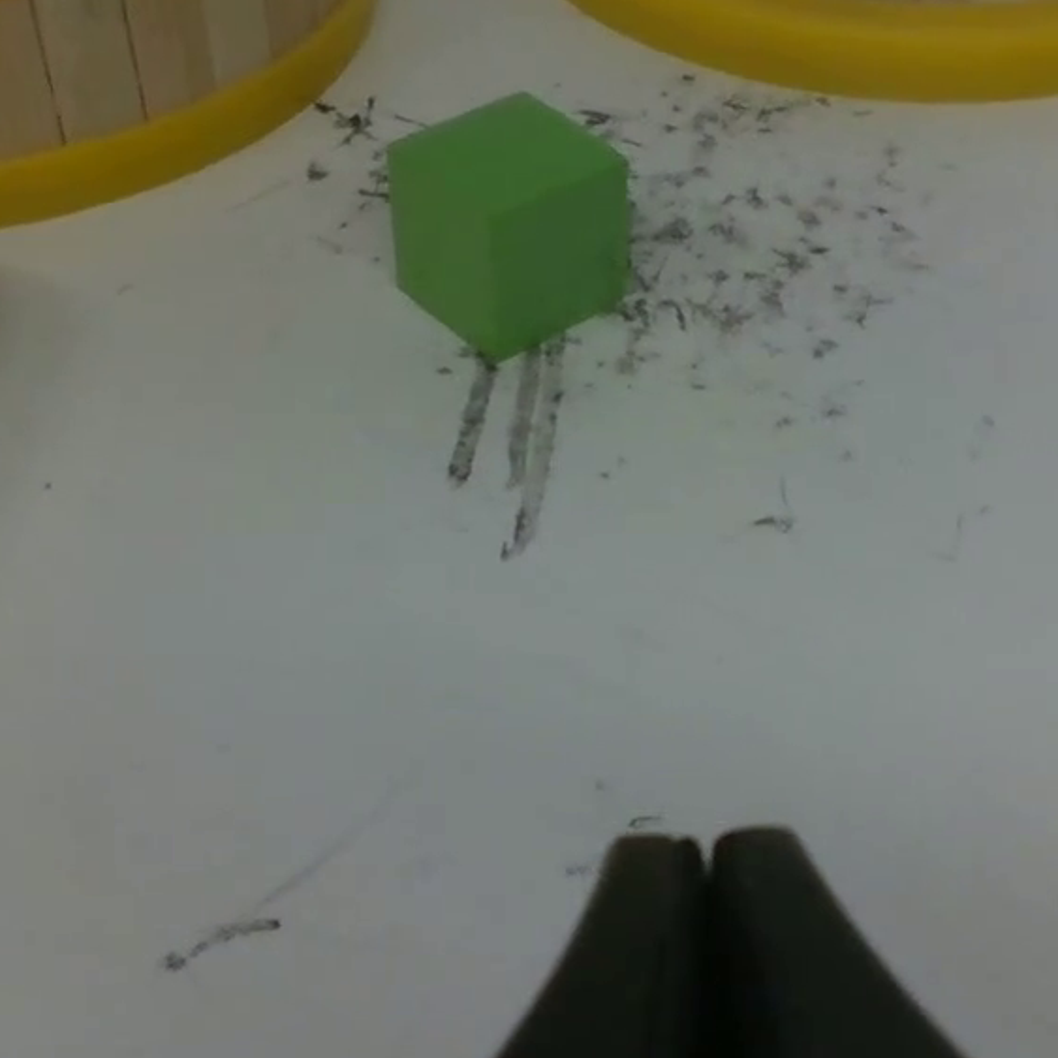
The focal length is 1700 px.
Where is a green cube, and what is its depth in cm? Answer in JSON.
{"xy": [508, 181], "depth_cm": 32.0}
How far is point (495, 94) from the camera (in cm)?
41.2
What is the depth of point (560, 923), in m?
0.24
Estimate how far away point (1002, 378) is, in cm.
33.7
